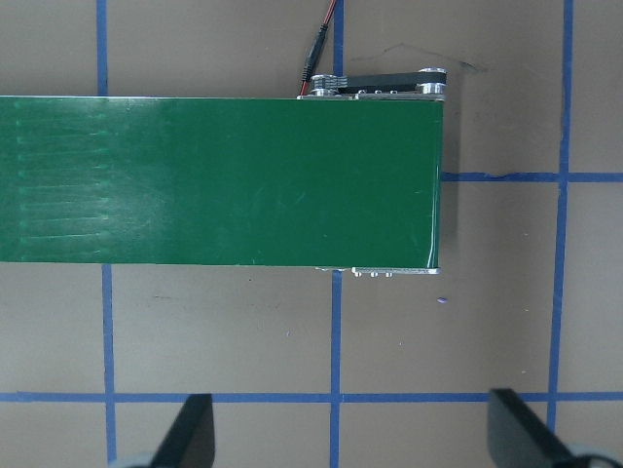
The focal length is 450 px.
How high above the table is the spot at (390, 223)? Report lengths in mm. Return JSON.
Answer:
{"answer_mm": 69}
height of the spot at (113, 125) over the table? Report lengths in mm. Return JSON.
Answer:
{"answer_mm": 68}
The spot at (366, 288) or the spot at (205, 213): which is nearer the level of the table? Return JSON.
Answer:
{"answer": "spot at (366, 288)"}
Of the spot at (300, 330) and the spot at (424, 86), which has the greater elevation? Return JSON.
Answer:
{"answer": "spot at (424, 86)"}
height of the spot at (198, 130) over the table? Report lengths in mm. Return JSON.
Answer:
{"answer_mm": 67}
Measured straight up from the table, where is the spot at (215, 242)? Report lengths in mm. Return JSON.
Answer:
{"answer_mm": 70}
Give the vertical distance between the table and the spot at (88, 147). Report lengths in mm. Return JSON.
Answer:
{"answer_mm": 69}
